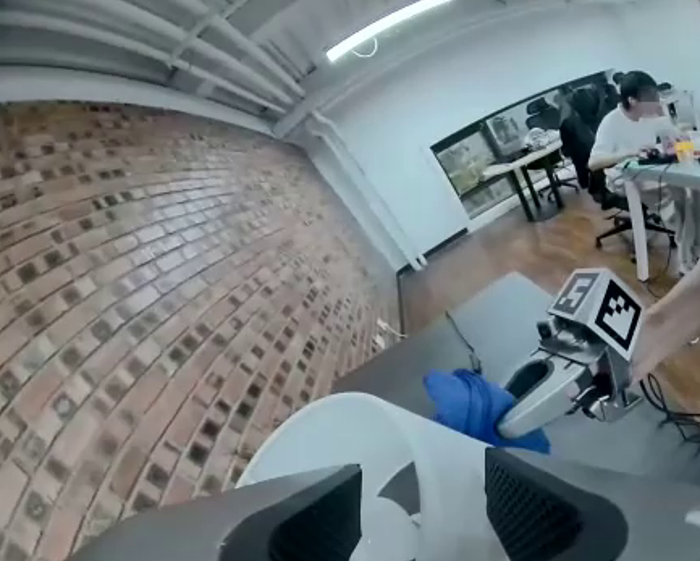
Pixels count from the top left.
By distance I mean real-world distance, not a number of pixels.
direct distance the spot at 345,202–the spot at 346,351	241 cm
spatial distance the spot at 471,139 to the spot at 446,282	207 cm
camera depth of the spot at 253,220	135 cm
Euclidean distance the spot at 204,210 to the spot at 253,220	30 cm
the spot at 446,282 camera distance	248 cm
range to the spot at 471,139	291 cm
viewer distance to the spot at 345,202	327 cm
